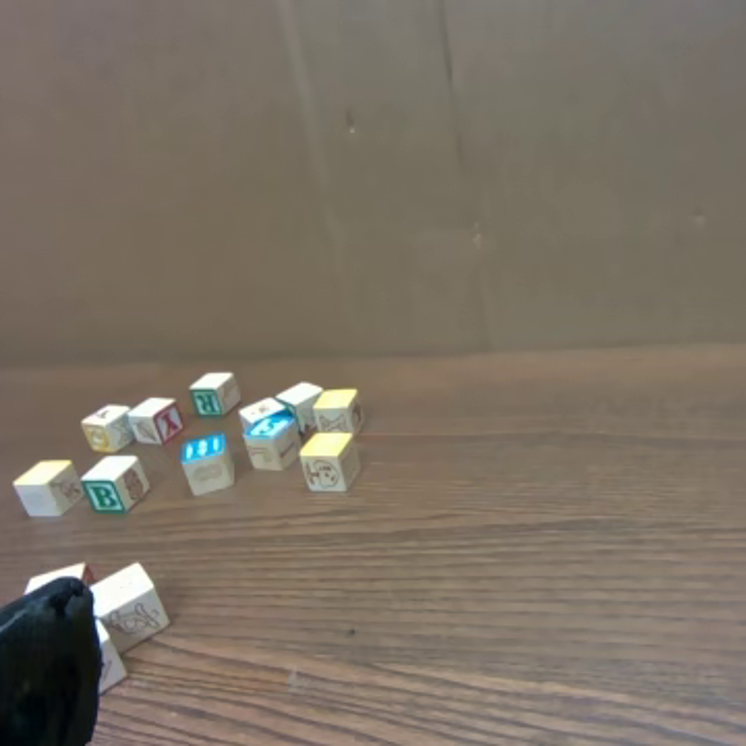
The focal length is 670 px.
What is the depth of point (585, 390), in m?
0.55
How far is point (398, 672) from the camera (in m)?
0.32
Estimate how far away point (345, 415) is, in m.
0.53
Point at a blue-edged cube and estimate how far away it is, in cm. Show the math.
Location: (208, 456)
Endpoints: (199, 438), (216, 489)
Size in the image = √((216 - 199)² + (489 - 438)²) = 54 px
True size ≈ 4.0 cm
Depth = focal length · true size / size in the image = 670 · 4.0 / 54 = 49.6 cm
